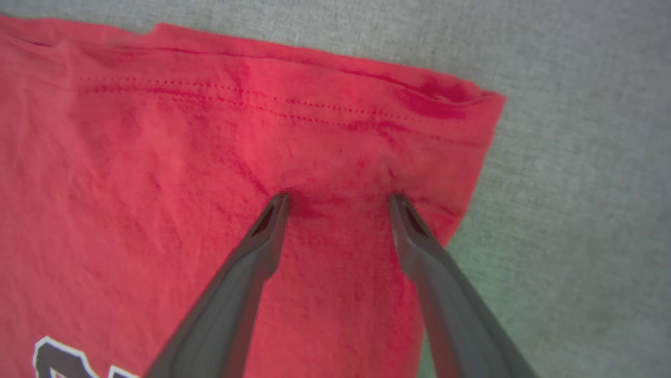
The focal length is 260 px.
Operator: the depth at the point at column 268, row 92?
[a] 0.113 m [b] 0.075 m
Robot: a
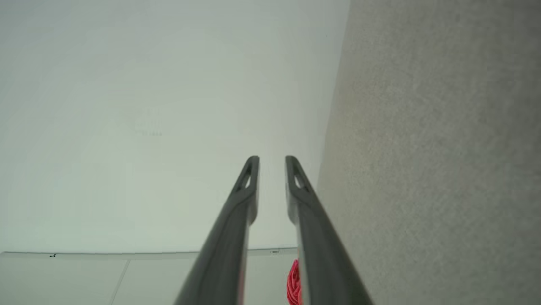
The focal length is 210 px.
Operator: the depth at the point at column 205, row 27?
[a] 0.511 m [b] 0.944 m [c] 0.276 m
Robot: a
